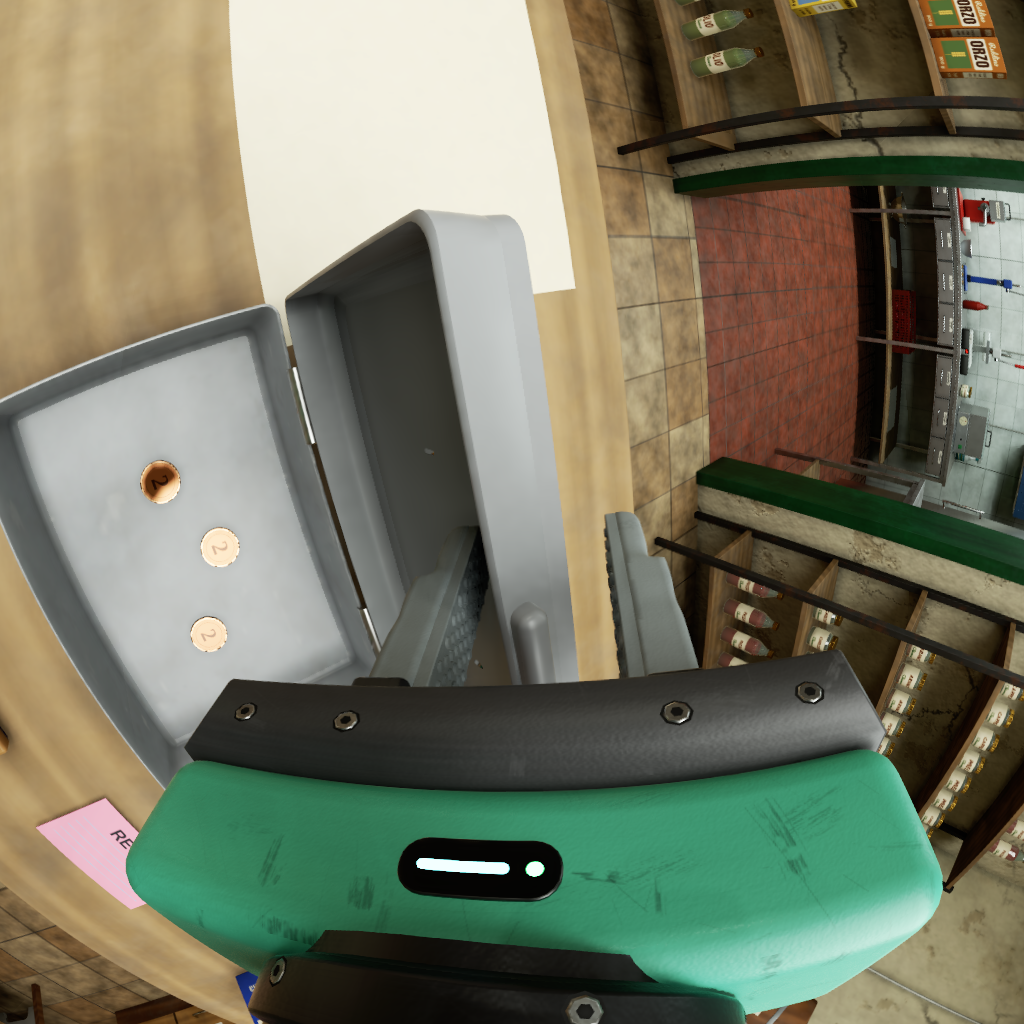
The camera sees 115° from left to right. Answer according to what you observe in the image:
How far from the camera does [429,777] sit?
0.203ft

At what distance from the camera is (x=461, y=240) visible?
8.7 cm

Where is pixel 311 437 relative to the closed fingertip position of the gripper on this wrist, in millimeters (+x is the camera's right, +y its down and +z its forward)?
(-111, -48, 76)

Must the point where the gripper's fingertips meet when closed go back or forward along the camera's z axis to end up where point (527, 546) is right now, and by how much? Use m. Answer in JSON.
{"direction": "back", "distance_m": 0.047}

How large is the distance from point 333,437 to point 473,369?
0.171 meters

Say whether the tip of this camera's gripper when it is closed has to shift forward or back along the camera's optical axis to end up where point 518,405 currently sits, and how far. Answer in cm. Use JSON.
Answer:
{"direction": "back", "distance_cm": 5.9}

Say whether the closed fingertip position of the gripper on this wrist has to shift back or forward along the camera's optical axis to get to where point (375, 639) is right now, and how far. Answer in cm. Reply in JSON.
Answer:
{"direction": "forward", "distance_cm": 12.8}

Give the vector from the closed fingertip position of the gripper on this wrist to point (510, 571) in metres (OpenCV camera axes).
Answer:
(-0.011, 0.002, -0.049)

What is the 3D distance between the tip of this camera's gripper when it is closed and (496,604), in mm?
51

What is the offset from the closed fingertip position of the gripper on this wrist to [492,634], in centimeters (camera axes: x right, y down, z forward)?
(-1.9, 3.8, 3.7)

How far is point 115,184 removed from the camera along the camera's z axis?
0.176 meters

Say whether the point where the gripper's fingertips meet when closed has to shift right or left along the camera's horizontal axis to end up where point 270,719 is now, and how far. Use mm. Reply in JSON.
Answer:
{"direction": "left", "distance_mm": 51}

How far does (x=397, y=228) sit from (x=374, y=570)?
21.3 cm

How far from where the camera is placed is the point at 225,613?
0.280 meters

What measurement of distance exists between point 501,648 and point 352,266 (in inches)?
5.93

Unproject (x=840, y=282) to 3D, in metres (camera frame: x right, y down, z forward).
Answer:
(2.306, -1.611, 2.808)

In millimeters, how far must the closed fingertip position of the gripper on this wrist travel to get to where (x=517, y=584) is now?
48

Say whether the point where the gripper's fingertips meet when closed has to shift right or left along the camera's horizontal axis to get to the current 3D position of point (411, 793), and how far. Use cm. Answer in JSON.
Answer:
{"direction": "left", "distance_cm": 2.4}

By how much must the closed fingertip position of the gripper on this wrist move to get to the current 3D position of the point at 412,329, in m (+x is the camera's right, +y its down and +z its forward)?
(-0.045, -0.073, 0.000)

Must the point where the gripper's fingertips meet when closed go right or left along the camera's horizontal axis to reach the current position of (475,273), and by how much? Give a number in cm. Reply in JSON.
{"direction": "left", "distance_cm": 1.8}
